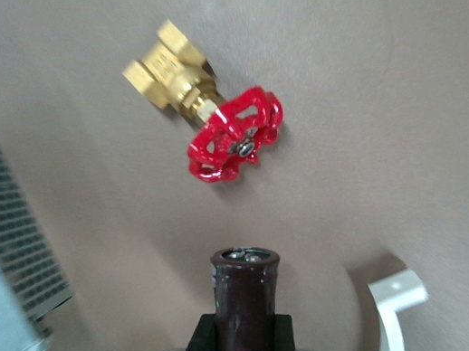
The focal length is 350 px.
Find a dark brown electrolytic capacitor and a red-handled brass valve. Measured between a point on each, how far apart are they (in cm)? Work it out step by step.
Dark brown electrolytic capacitor: pixel (244, 325), depth ≈ 14.7 cm
Red-handled brass valve: pixel (233, 134), depth ≈ 14.2 cm
Gap in the image plane ≈ 7.9 cm
Depth gap = 14.7 − 14.2 = 0.5 cm
Distance = √(gap in the image plane² + depth gap²) = √(7.9² + 0.5²) = 7.9 cm
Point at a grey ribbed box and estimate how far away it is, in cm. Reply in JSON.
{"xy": [11, 257], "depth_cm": 18.0}
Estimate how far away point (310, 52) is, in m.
0.177
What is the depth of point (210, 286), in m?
0.204
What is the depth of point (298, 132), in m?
0.185
